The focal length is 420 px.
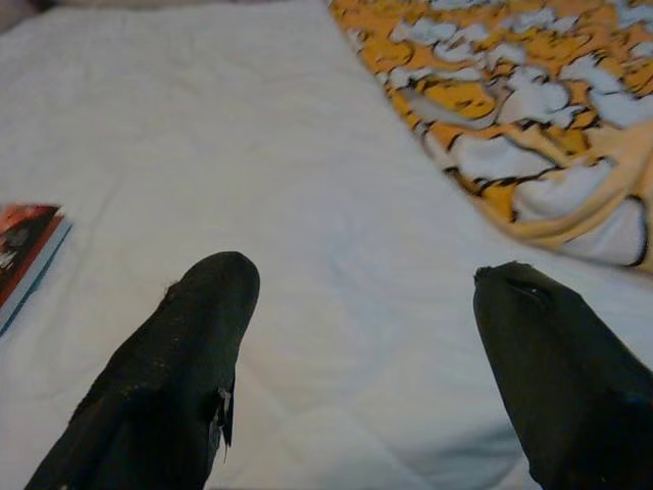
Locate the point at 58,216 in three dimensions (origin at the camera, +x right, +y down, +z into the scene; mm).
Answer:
(-248, -27, 378)

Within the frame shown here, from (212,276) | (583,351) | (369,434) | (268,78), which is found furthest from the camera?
(268,78)

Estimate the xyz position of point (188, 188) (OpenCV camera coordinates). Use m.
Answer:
(-0.147, -0.061, 0.433)

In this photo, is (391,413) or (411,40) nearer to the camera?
(391,413)

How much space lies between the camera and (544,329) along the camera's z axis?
0.07 m

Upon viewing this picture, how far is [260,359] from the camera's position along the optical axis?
0.29 m

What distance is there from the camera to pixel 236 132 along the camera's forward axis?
52.2cm

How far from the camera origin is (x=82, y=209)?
16.08 inches

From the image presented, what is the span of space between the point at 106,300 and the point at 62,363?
0.182 ft

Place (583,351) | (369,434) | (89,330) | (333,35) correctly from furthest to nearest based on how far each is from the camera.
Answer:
(333,35) → (89,330) → (369,434) → (583,351)

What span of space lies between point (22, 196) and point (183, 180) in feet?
0.53

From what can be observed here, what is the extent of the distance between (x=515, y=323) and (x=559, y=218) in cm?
30.5

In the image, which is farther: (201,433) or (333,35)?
(333,35)

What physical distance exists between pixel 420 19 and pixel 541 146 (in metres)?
0.56

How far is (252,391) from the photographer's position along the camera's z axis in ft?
0.90

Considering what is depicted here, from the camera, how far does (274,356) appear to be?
11.39 inches

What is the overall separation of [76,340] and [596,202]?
421 millimetres

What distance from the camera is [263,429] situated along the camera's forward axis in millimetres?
259

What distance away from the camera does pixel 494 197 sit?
38.5cm

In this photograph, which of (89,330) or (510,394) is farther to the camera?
(89,330)

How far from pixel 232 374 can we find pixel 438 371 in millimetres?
225

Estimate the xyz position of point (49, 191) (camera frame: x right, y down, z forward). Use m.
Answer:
(-0.293, -0.058, 0.432)

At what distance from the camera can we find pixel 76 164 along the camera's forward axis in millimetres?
470
